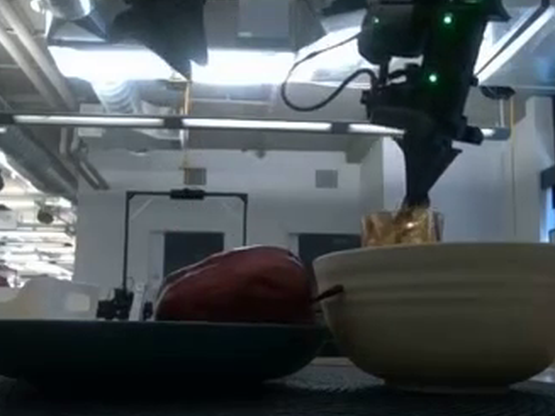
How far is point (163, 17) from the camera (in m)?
0.554
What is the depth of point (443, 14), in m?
0.575
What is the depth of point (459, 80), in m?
0.574
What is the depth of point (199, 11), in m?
0.569
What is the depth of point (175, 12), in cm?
55.0
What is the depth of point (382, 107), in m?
0.562
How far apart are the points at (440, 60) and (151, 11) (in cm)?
31.0
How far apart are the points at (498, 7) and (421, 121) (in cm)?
14.0
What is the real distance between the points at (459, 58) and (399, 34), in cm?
7.3
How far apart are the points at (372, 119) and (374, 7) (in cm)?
16.0
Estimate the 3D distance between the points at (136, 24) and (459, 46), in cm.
34.0
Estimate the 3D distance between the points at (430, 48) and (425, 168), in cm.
12.6
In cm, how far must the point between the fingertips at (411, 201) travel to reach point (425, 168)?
4.5
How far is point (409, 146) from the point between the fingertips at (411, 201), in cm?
6.5
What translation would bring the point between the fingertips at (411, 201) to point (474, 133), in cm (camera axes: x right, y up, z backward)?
7.2, 7.9, 0.3
